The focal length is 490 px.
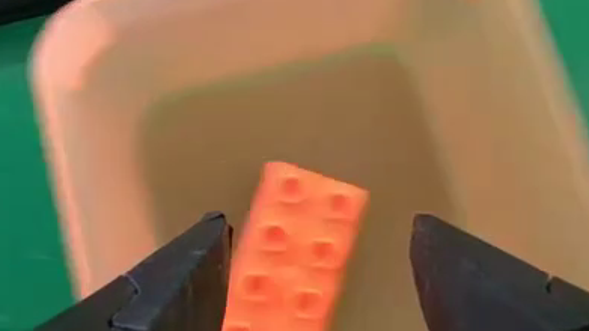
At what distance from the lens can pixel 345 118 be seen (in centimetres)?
19.3

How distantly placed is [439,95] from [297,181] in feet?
0.207

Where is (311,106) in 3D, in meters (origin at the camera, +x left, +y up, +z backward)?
(-0.006, 0.024, -0.193)

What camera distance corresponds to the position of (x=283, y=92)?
0.193 meters

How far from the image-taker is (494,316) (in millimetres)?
74

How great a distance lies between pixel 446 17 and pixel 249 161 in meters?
0.087

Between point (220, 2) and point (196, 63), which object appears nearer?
point (220, 2)

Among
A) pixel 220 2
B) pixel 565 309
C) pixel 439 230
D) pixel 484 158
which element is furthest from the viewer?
pixel 484 158

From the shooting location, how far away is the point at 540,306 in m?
0.067

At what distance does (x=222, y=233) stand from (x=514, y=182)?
114mm

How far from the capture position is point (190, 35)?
15.6cm

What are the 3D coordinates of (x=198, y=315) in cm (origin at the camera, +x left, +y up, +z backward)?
(1.5, -2.4, -7.8)

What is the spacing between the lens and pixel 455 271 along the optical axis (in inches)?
3.36

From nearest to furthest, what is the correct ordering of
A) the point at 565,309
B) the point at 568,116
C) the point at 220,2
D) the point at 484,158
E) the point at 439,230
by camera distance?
1. the point at 565,309
2. the point at 439,230
3. the point at 220,2
4. the point at 484,158
5. the point at 568,116

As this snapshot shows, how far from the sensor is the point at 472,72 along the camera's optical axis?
159mm

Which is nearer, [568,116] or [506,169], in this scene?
[506,169]

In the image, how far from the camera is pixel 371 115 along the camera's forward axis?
0.193 meters

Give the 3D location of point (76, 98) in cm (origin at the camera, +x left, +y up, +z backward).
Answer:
(6.4, 2.0, -13.9)

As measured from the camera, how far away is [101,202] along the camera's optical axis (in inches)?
5.65

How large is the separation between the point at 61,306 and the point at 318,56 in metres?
0.134

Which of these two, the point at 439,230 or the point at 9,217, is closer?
the point at 439,230

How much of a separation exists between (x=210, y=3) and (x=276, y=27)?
1.04 inches

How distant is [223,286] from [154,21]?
90mm
